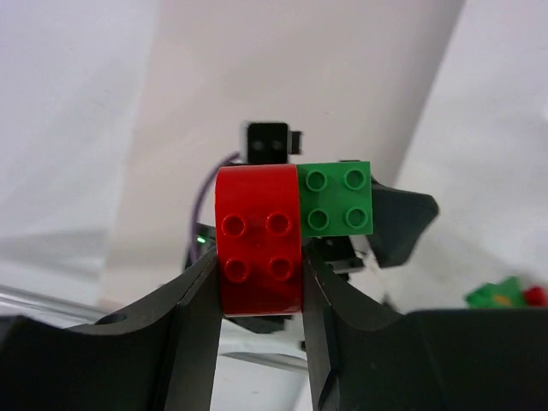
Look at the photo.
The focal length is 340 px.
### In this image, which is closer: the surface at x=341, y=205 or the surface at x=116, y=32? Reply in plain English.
I'd say the surface at x=341, y=205.

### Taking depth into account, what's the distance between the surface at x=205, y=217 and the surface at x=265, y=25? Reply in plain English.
My estimate is 41.0 cm.

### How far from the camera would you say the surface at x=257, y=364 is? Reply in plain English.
The surface at x=257, y=364 sits about 90.1 cm away.

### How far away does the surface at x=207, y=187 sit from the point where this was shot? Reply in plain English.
It's about 73.0 cm away.

